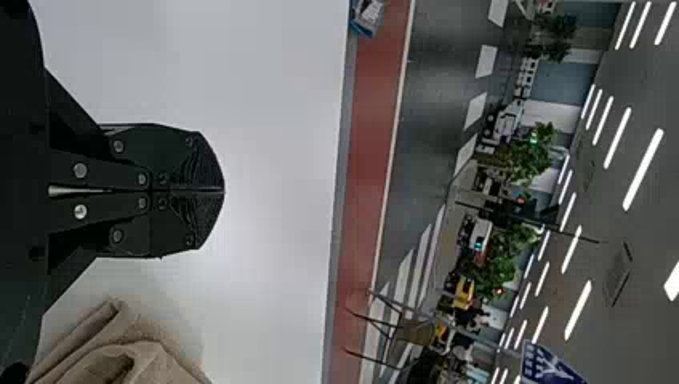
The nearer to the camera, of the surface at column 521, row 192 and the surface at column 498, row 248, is the surface at column 521, row 192.
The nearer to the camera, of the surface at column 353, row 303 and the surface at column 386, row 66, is the surface at column 386, row 66.
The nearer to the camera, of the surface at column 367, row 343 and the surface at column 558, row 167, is the surface at column 367, row 343.
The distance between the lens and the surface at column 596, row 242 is 6.0 m.
